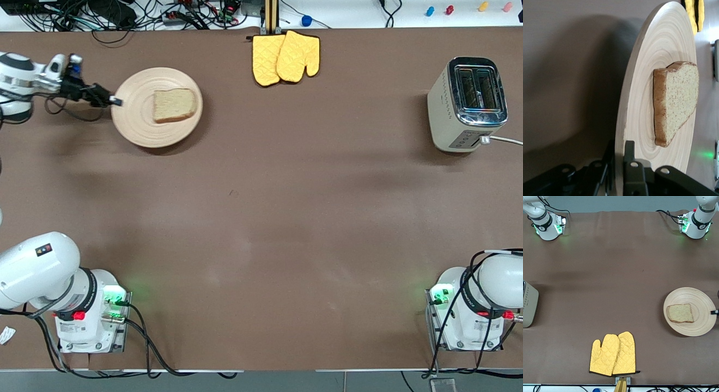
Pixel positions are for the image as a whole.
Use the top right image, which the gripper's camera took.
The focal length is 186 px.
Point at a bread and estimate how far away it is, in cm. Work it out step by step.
Location: (676, 101)
Edge pixels: (675, 61), (675, 133)
Apparent size = 133 - 61 = 72 px
Real size ~ 10.7 cm
Distance = focal length * real size / apparent size = 186 * 10.7 / 72 = 27.6 cm
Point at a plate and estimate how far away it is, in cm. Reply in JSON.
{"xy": [650, 86], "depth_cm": 23.0}
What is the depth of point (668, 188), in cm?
10.2
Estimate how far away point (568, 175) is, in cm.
10.6
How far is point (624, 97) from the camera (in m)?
0.135
